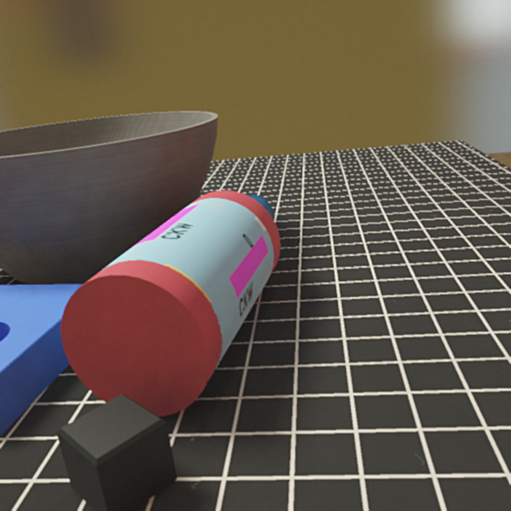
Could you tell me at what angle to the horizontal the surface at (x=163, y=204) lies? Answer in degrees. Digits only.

63

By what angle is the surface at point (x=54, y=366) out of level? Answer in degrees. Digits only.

90

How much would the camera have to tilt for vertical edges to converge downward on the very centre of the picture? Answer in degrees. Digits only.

70

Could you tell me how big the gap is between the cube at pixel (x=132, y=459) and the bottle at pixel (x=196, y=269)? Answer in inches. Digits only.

0.8

